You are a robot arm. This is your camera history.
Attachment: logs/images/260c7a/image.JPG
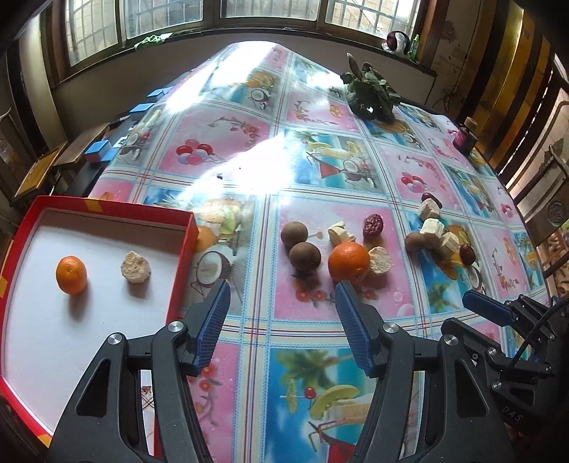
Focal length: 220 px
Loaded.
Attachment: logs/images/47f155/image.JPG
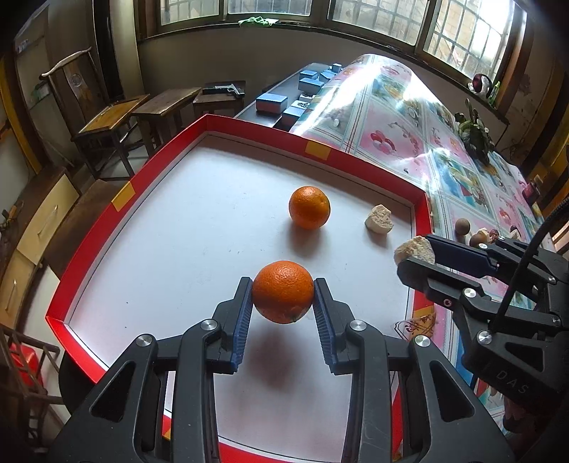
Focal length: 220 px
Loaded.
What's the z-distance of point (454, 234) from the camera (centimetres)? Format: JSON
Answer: {"result_cm": 21.1}
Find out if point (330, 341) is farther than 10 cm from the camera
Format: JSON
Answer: {"result": false}
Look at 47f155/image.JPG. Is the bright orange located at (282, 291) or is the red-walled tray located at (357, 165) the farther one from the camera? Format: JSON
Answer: {"result": "red-walled tray"}
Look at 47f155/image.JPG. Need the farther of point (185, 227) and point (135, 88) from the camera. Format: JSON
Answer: {"result": "point (135, 88)"}
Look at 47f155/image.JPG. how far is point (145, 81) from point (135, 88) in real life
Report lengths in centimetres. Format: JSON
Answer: {"result_cm": 16.2}
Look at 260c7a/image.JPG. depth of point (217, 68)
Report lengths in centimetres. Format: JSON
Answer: {"result_cm": 31.1}
